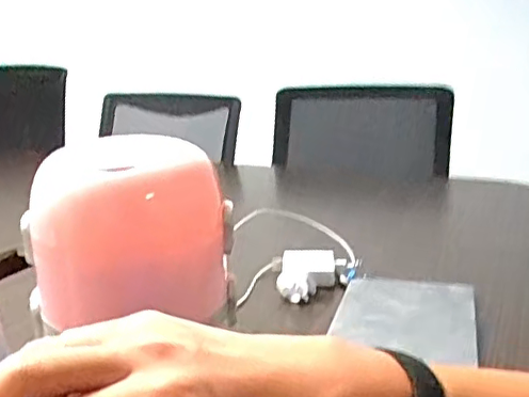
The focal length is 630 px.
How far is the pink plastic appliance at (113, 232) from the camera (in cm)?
53.9
